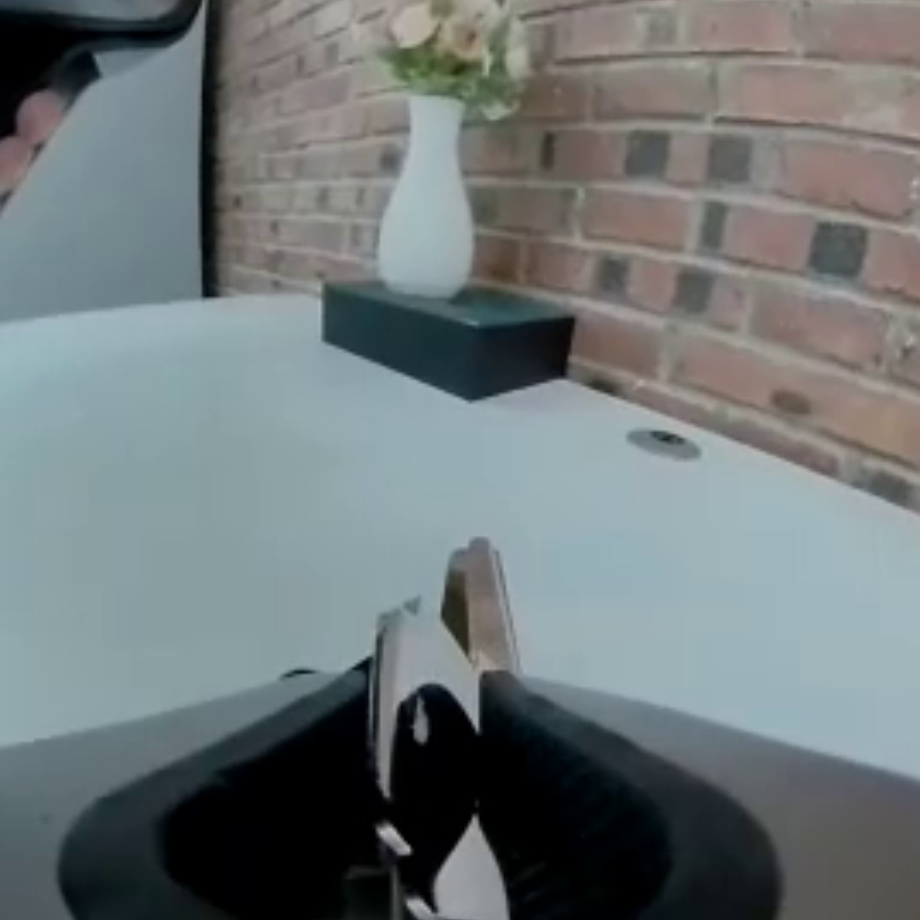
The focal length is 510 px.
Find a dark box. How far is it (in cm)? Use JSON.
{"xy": [473, 343], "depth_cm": 44.5}
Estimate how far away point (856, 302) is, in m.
0.337
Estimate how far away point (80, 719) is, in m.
0.146
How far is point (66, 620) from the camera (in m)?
0.186
